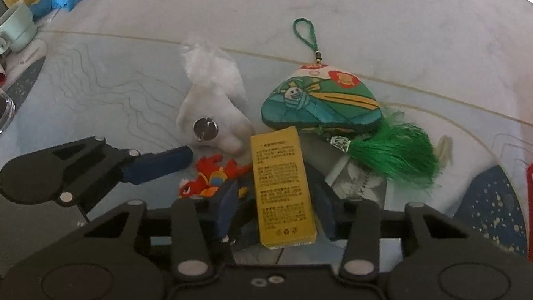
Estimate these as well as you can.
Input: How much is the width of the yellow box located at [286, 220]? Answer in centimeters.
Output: Maybe 2.6 cm.
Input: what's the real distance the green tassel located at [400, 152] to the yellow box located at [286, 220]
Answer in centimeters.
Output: About 10.2 cm apart.
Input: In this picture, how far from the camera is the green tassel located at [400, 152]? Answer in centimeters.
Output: Roughly 18.4 cm.
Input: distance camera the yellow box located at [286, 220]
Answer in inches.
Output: 5.1 in or so.
